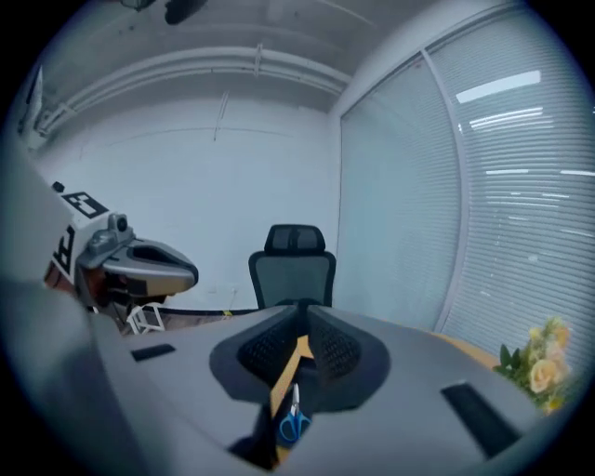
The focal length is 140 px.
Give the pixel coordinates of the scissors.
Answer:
[295,421]

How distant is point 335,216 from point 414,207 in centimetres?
84.2

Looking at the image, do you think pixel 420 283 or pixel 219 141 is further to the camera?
pixel 219 141

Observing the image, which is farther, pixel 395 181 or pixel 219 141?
pixel 219 141

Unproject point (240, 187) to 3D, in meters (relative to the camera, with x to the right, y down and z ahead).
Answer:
(-0.607, -0.512, 1.343)

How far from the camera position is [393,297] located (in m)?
0.794

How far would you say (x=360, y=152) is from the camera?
1.066 metres

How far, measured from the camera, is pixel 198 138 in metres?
1.140

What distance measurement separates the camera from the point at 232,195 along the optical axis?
1.338 m

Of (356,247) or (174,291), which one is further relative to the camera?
(356,247)

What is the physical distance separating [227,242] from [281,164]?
1007 millimetres

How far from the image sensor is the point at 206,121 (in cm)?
112.5

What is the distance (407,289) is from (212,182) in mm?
1868

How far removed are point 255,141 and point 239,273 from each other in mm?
1443

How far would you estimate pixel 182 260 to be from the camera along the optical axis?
0.150 meters

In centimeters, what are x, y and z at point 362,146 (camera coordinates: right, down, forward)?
(53.9, -78.1, 103.4)

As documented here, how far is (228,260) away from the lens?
1408 mm

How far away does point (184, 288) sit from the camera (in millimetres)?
134
